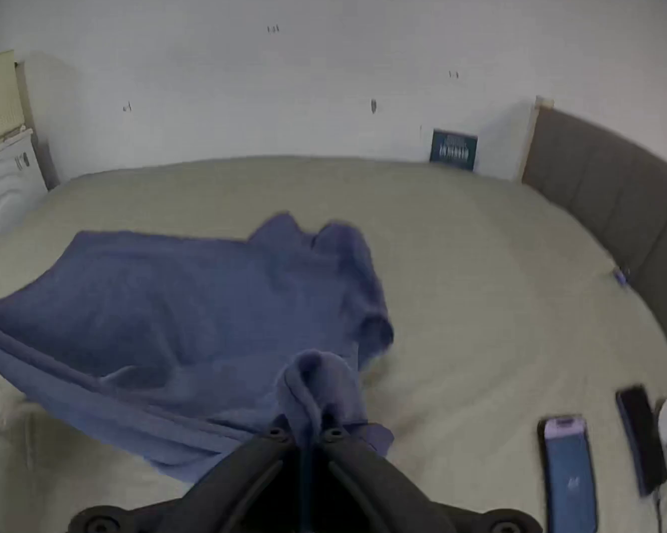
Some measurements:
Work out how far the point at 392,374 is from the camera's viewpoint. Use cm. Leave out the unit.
28.5
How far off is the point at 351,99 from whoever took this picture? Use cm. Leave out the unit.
88.4
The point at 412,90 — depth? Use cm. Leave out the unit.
85.1
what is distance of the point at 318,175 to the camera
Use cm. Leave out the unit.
76.8
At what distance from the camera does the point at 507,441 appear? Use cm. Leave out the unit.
21.8
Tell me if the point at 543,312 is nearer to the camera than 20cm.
No
